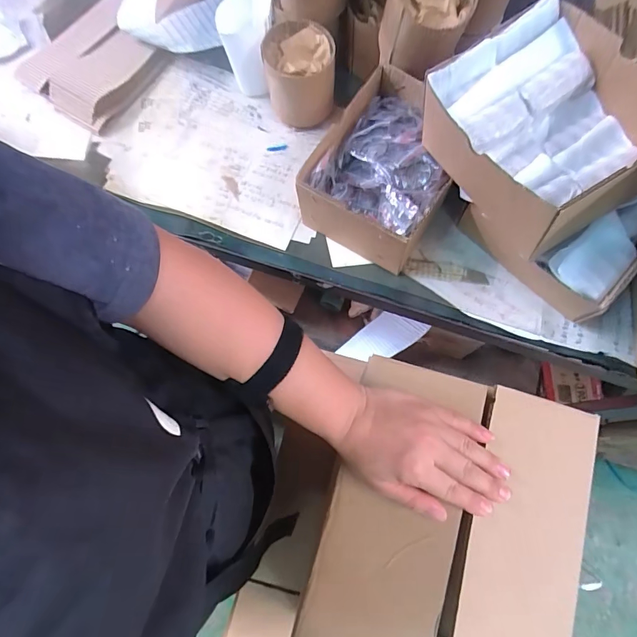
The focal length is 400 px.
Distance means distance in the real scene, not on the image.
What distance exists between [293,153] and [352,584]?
1.739 ft

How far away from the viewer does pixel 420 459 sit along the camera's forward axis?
0.313 m

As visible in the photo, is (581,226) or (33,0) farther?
(33,0)

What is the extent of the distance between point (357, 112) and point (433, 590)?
524mm

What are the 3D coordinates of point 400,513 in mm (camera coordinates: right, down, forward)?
(75, 176, 345)

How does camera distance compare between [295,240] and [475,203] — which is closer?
[475,203]

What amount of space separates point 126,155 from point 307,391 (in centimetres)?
49.8

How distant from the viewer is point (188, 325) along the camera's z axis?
0.933 feet

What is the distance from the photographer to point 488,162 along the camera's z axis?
1.201 feet

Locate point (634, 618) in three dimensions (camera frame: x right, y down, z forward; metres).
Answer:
(0.866, 0.822, 1.005)

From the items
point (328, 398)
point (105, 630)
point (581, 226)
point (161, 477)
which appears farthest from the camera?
point (581, 226)

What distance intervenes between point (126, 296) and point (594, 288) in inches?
17.31

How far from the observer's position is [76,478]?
0.148 metres

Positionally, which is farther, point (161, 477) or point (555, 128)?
point (555, 128)

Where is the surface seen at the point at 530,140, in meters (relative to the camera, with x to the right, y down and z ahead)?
(0.219, -0.181, 0.421)

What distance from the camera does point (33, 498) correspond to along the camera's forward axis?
130mm

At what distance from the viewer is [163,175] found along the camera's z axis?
60.1 centimetres

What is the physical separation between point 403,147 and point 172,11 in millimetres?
452

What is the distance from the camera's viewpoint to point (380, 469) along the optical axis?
322 mm

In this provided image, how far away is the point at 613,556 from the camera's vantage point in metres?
1.058

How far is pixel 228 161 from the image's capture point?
590 millimetres

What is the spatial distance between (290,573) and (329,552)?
0.261 metres

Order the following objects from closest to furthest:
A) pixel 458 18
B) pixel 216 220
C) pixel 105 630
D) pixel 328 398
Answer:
1. pixel 105 630
2. pixel 328 398
3. pixel 458 18
4. pixel 216 220
